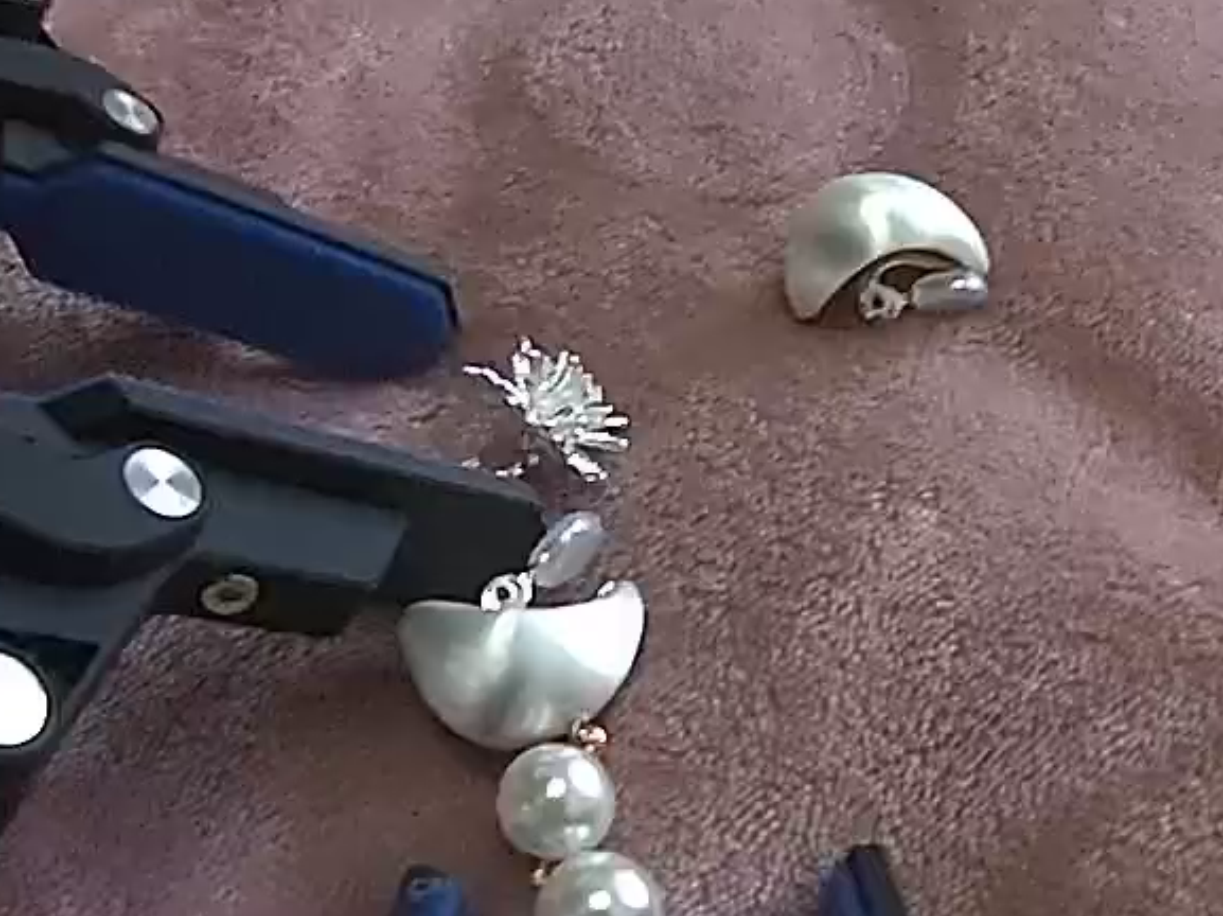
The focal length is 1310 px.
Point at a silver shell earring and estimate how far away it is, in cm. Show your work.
Position in the image: (878, 242)
Edge pixels: (787, 247), (986, 247)
Size in pixels = 986 - 787 = 199 px
True size ~ 2.5 cm
Depth = focal length * true size / size in pixels = 1310 * 2.5 / 199 = 16.5 cm
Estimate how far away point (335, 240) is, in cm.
13.9
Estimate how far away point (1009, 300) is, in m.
0.155
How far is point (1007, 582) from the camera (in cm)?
13.3
